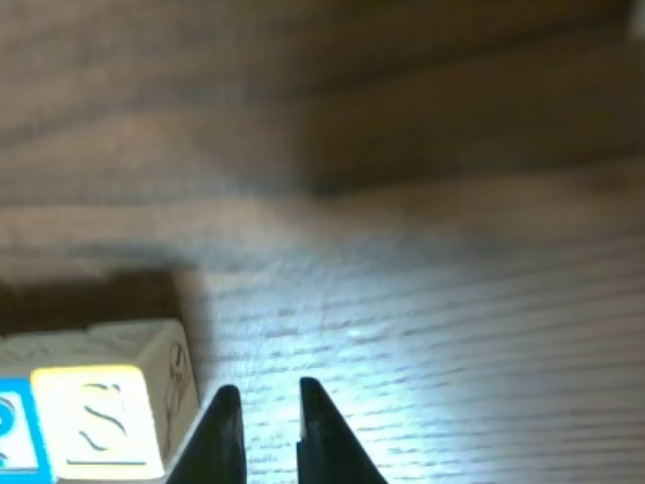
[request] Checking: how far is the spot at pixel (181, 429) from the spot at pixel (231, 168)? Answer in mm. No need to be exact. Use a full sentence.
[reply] The segment joining the spot at pixel (181, 429) and the spot at pixel (231, 168) has a length of 71 millimetres.
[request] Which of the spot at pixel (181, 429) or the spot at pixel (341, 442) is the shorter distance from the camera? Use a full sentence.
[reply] Comparing the spot at pixel (181, 429) with the spot at pixel (341, 442), the nearer to the camera is the spot at pixel (341, 442).
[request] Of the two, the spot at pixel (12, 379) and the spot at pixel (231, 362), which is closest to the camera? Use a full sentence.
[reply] For the spot at pixel (12, 379) versus the spot at pixel (231, 362), closer to the camera is the spot at pixel (12, 379).
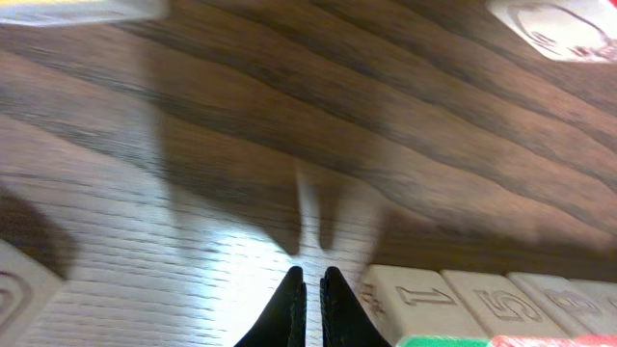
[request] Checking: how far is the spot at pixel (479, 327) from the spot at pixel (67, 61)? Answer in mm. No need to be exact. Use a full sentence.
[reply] The segment joining the spot at pixel (479, 327) and the spot at pixel (67, 61) has a length of 130 millimetres.
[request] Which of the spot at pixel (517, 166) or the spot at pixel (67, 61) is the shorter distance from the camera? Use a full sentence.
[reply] Comparing the spot at pixel (517, 166) with the spot at pixel (67, 61), the nearer to the camera is the spot at pixel (67, 61).
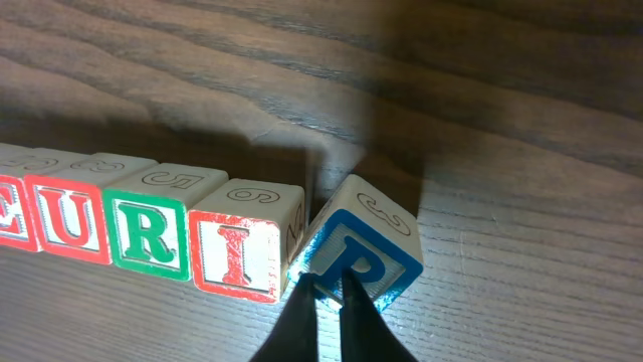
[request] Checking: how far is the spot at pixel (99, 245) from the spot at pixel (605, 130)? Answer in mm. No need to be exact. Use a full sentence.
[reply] The segment joining the spot at pixel (99, 245) and the spot at pixel (605, 130) has a length of 164 millimetres.
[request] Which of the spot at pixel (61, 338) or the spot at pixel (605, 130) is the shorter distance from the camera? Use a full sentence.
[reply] Comparing the spot at pixel (61, 338) with the spot at pixel (605, 130), the nearer to the camera is the spot at pixel (605, 130).
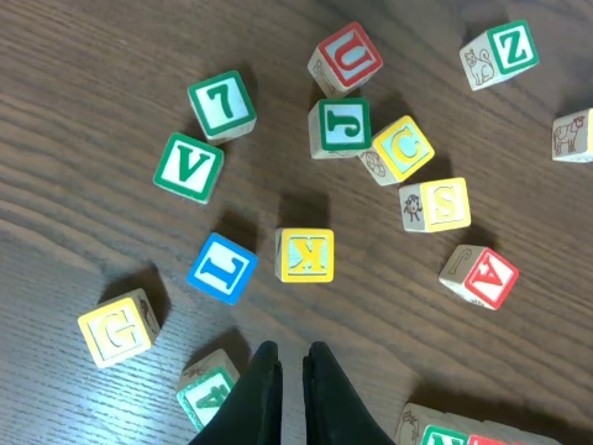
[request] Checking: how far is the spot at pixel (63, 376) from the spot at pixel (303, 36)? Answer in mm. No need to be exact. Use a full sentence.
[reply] The segment joining the spot at pixel (63, 376) and the spot at pixel (303, 36) has a length of 255 millimetres.
